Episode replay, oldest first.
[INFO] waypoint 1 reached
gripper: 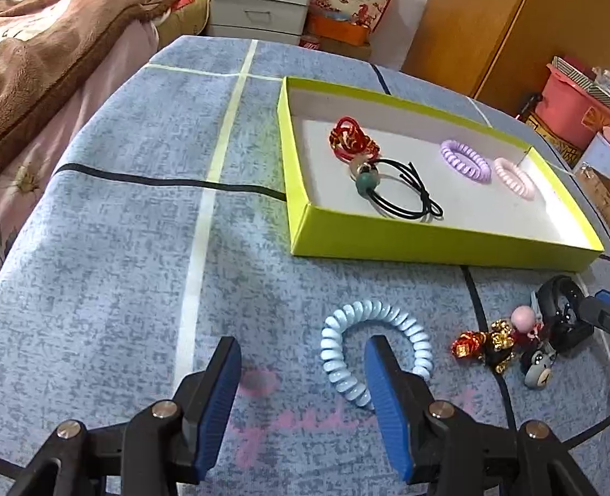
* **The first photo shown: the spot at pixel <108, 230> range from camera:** 6 inches.
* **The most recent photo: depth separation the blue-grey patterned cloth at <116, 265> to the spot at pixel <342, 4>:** 45 inches.
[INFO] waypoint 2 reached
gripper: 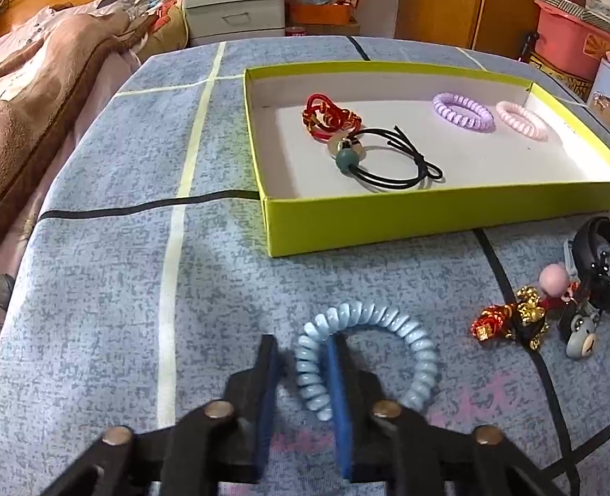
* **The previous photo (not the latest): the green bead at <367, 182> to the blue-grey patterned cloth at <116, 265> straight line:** 6 inches.
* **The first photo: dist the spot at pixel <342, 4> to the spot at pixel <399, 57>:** 20 inches.
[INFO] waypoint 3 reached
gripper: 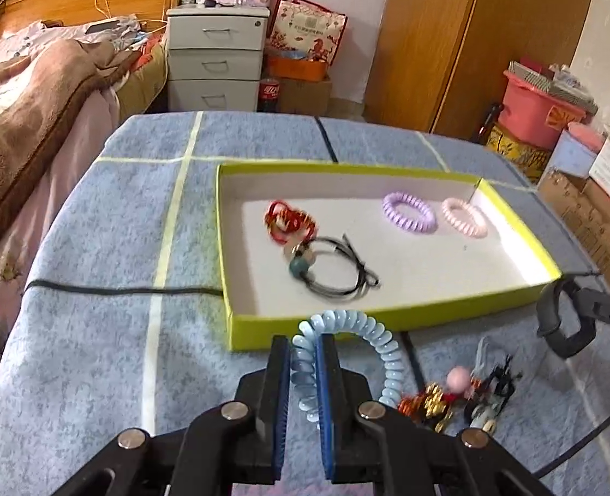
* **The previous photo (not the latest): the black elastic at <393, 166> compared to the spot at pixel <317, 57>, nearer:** The black elastic at <393, 166>.
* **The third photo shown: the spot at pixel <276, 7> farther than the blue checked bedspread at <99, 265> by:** 43 inches.
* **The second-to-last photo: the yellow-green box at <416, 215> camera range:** 6 inches.
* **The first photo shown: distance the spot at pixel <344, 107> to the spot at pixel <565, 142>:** 43 inches.
